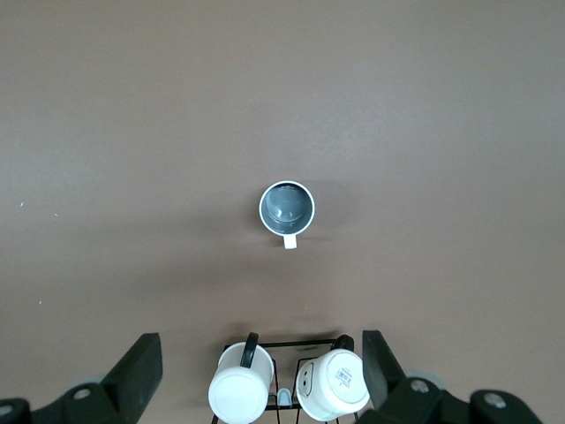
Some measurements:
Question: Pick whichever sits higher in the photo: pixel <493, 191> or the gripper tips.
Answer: Pixel <493, 191> is higher in the photo.

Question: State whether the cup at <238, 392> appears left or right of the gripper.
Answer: Looks like left.

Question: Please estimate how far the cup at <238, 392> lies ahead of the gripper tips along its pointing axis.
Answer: Something like 0.298 metres.

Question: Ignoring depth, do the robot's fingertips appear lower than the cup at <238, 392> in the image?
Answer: No.

